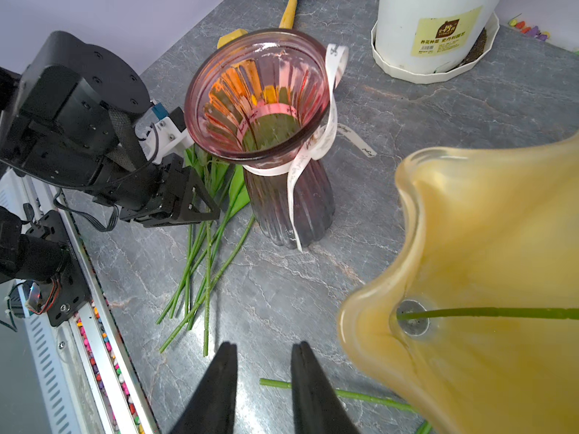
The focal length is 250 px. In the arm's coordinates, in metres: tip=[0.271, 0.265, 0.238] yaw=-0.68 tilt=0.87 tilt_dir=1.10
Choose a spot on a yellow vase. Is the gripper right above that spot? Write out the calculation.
Yellow vase: pixel (510, 215)
Spot straight below the gripper: (306, 334)
Offset right in the image ≈ 0.114 m
Offset up in the image ≈ 0.058 m
Image right, in the arm's axes = (cos(yaw), sin(yaw)) = (cos(-0.68), sin(-0.68)) = (0.778, -0.629)
Image up, in the arm's axes = (-sin(yaw), cos(yaw)) = (0.629, 0.778)
Move = offset right × image right + offset up × image up = 0.114 × (0.778, -0.629) + 0.058 × (0.629, 0.778) = (0.125, -0.027) m
Target = tip + move = (0.271, 0.265) + (0.125, -0.027) = (0.396, 0.238) m
Length of the move = √(0.125² + (-0.027)²) = 0.128 m
Lined up (within 0.02 m)? 0.128 ≥ 0.02, so no
